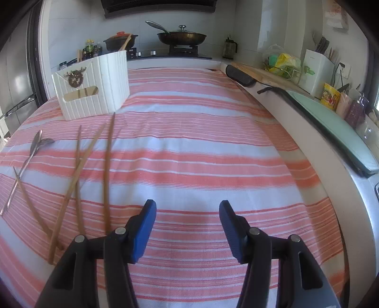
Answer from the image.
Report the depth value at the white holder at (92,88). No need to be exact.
21cm.
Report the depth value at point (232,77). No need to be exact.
47cm.
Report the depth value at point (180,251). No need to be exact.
10cm.
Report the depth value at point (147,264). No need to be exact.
9cm.
